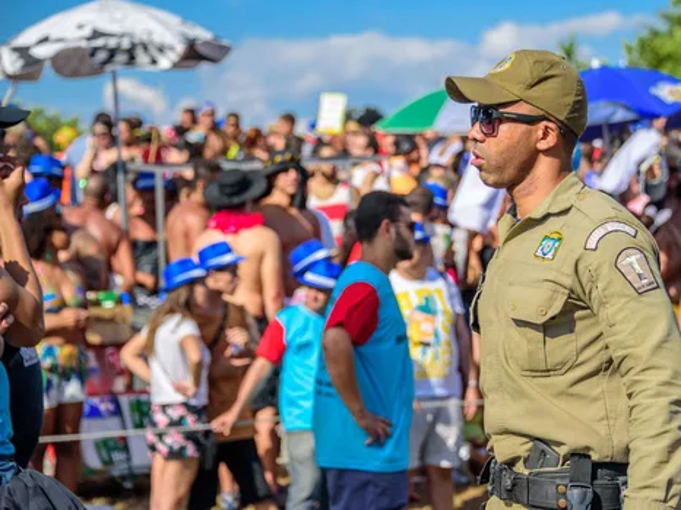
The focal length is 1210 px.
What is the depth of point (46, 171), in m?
8.641
